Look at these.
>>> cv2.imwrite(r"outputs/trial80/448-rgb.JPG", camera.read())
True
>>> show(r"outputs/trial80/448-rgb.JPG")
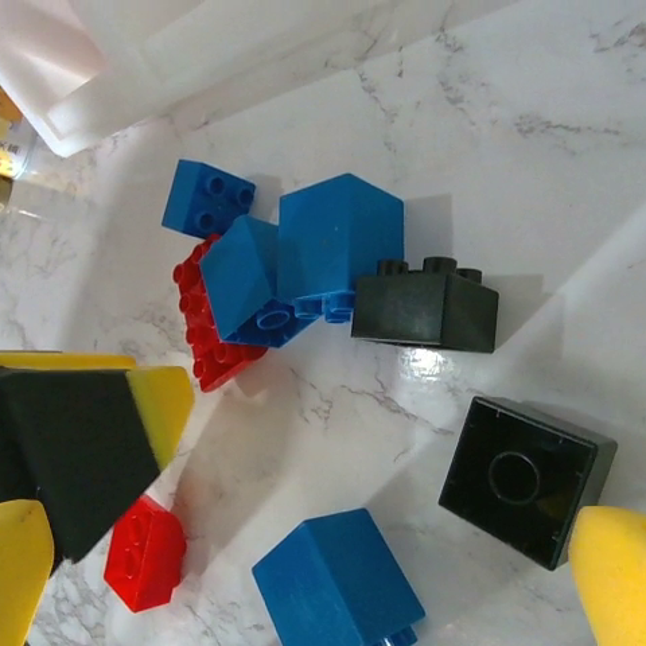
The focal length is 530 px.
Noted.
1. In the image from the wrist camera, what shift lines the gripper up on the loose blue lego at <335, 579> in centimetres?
right: 0.7 and down: 5.8
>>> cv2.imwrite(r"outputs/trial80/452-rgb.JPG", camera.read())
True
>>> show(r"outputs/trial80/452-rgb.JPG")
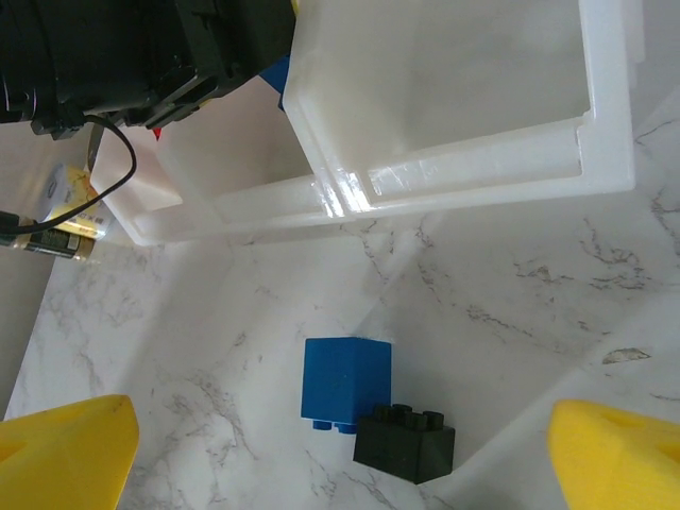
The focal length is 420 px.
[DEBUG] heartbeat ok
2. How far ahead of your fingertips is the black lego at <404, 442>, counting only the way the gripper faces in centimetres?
5.0
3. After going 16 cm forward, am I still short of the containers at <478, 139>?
No.
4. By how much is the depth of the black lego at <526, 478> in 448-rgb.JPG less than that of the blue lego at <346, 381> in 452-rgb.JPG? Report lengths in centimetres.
6.1
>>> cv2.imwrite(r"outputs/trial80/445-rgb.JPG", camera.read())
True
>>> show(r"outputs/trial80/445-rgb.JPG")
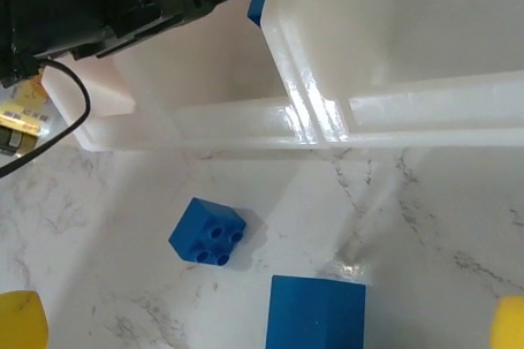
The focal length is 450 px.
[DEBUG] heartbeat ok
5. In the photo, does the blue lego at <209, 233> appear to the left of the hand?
Yes.
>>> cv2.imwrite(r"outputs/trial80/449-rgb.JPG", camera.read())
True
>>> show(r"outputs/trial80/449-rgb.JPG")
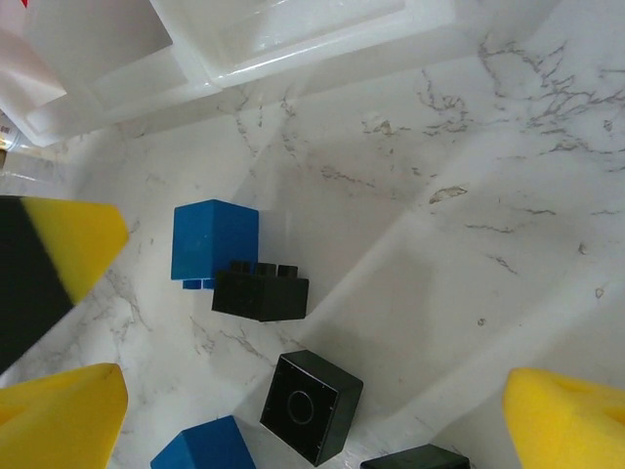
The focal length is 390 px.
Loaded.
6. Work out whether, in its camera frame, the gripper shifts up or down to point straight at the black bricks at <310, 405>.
down
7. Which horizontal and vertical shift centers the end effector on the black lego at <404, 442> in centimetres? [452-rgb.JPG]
right: 2.4 and down: 6.3
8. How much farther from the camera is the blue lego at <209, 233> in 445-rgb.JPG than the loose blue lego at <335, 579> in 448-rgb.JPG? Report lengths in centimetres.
9.8
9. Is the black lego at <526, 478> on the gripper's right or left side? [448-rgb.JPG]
right
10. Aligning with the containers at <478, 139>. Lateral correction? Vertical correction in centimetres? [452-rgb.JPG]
right: 5.2 and up: 4.6
